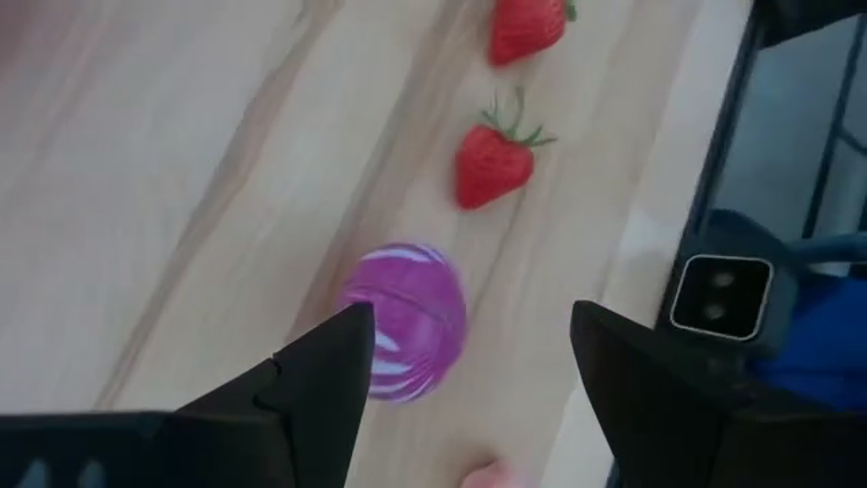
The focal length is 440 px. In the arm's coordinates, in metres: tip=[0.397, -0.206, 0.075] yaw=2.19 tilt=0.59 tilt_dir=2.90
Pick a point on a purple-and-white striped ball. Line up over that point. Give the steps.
Purple-and-white striped ball: pixel (404, 277)
Spot straight below the gripper: (415, 309)
Error right in the image: about -0.002 m
Error up in the image: about 0.010 m
Image right, in the arm's axes = (cos(yaw), sin(yaw)) = (cos(2.19), sin(2.19)) = (-0.580, 0.814)
Image up, in the arm's axes = (-sin(yaw), cos(yaw)) = (-0.814, -0.580)
Move = error right * image right + error up * image up = -0.002 * (-0.580, 0.814) + 0.010 * (-0.814, -0.580) = (-0.007, -0.007) m
Target = tip + move = (0.397, -0.206) + (-0.007, -0.007) = (0.390, -0.213) m
Length of the move = sqrt((-0.007)^2 + (-0.007)^2) = 0.010 m
Lined up before the move (within 0.02 m)? 0.010 < 0.02, so yes
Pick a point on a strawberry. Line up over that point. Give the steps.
Strawberry: pixel (529, 29)
Spot straight below the gripper: (415, 309)
Error right in the image: about 0.058 m
Error up in the image: about 0.113 m
Image right, in the arm's axes = (cos(yaw), sin(yaw)) = (cos(2.19), sin(2.19)) = (-0.580, 0.814)
Image up, in the arm's axes = (-sin(yaw), cos(yaw)) = (-0.814, -0.580)
Move = error right * image right + error up * image up = 0.058 * (-0.580, 0.814) + 0.113 * (-0.814, -0.580) = (-0.126, -0.018) m
Target = tip + move = (0.397, -0.206) + (-0.126, -0.018) = (0.271, -0.224) m
Length of the move = sqrt((-0.126)^2 + (-0.018)^2) = 0.127 m
Lined up before the move (within 0.02 m)? 0.127 >= 0.02, so no
